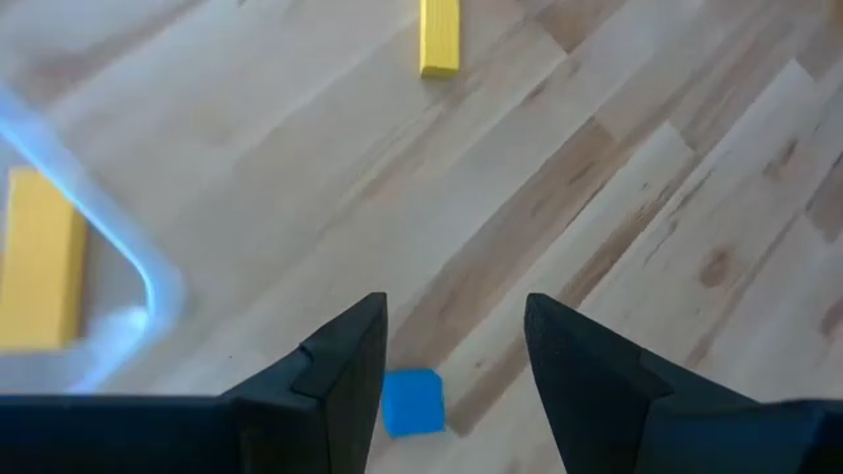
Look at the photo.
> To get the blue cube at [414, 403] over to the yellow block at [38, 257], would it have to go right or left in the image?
left
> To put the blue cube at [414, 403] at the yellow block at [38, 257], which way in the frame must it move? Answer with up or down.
up
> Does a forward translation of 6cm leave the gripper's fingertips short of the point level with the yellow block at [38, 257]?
yes
